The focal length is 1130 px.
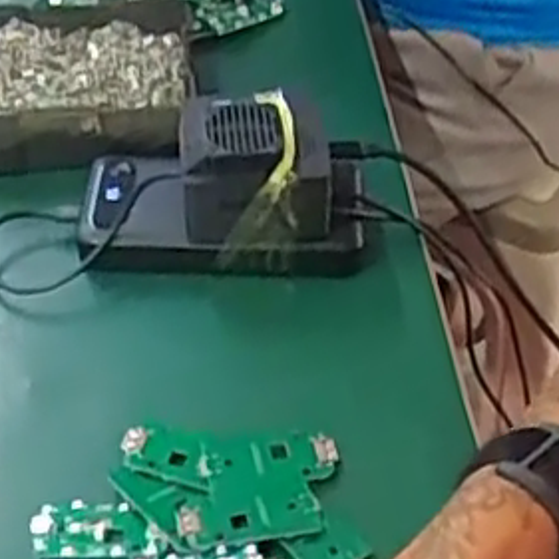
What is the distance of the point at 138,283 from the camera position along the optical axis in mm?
627

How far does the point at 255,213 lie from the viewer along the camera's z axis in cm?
59.1

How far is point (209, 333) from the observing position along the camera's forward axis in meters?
0.600

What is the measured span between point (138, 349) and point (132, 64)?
0.672 ft

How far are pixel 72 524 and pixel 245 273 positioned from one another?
0.177 metres

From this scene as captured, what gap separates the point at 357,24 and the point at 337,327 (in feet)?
1.012

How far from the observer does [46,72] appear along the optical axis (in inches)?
28.47

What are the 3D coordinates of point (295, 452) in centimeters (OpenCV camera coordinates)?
(0.8, 8.3, 54.1)

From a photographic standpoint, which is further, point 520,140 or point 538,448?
point 520,140

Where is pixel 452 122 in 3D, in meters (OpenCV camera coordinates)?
(0.145, -0.131, 0.950)

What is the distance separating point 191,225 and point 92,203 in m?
0.077

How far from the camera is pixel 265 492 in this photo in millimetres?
521

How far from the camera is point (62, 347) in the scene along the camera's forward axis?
23.55 inches

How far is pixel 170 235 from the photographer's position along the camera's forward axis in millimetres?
610

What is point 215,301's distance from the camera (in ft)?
2.035

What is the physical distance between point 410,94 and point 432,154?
0.057 meters

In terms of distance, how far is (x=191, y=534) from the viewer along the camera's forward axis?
0.501m

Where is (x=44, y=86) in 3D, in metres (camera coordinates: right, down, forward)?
(-0.147, -0.120, 0.714)

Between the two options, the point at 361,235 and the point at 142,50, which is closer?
the point at 361,235

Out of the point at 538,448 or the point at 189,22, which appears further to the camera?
the point at 189,22

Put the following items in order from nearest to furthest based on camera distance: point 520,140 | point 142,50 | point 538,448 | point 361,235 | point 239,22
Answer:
point 538,448 → point 361,235 → point 142,50 → point 239,22 → point 520,140

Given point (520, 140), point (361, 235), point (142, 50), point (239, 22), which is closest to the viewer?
point (361, 235)

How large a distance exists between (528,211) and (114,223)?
51.6cm
